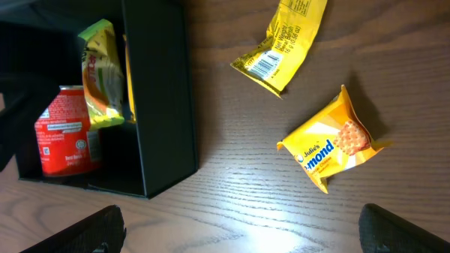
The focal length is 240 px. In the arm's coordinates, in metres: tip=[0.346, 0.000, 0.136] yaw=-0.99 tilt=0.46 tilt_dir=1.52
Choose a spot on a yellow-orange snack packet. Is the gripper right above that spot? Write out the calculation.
Yellow-orange snack packet: pixel (331, 145)
Where the gripper would land: (292, 153)
Offset right in the picture ≈ 0.030 m
Offset up in the picture ≈ 0.010 m
Picture right, in the arm's axes = (cos(yaw), sin(yaw)) = (cos(-0.99), sin(-0.99)) = (0.549, -0.836)
Picture up, in the arm's axes = (-sin(yaw), cos(yaw)) = (0.836, 0.549)
Move = offset right × picture right + offset up × picture up = 0.030 × (0.549, -0.836) + 0.010 × (0.836, 0.549) = (0.025, -0.020) m
Goal = tip + move = (0.346, 0.000) + (0.025, -0.020) = (0.371, -0.020) m
Distance to move = √(0.025² + (-0.020)²) = 0.032 m
Lined up (within 0.02 m)? 0.032 ≥ 0.02, so no
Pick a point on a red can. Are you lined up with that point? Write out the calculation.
Red can: pixel (69, 143)
Where the gripper would land: (292, 153)
Offset right in the picture ≈ -0.243 m
Offset up in the picture ≈ -0.006 m (measured in the arm's xy plane; from this camera angle, the point appears above the landing spot)
Picture right, in the arm's axes = (cos(yaw), sin(yaw)) = (cos(-0.99), sin(-0.99)) = (0.549, -0.836)
Picture up, in the arm's axes = (-sin(yaw), cos(yaw)) = (0.836, 0.549)
Move = offset right × picture right + offset up × picture up = -0.243 × (0.549, -0.836) + (-0.006) × (0.836, 0.549) = (-0.138, 0.200) m
Goal = tip + move = (0.346, 0.000) + (-0.138, 0.200) = (0.208, 0.200) m
Distance to move = √((-0.138)² + 0.200²) = 0.243 m
Lined up (within 0.02 m)? 0.243 ≥ 0.02, so no
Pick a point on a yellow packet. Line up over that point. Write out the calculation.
Yellow packet: pixel (268, 64)
Where the gripper would land: (292, 153)
Offset right in the picture ≈ -0.019 m
Offset up in the picture ≈ 0.073 m
Picture right, in the arm's axes = (cos(yaw), sin(yaw)) = (cos(-0.99), sin(-0.99)) = (0.549, -0.836)
Picture up, in the arm's axes = (-sin(yaw), cos(yaw)) = (0.836, 0.549)
Move = offset right × picture right + offset up × picture up = -0.019 × (0.549, -0.836) + 0.073 × (0.836, 0.549) = (0.051, 0.056) m
Goal = tip + move = (0.346, 0.000) + (0.051, 0.056) = (0.397, 0.056) m
Distance to move = √(0.051² + 0.056²) = 0.076 m
Already lined up (within 0.02 m)? 0.076 ≥ 0.02, so no
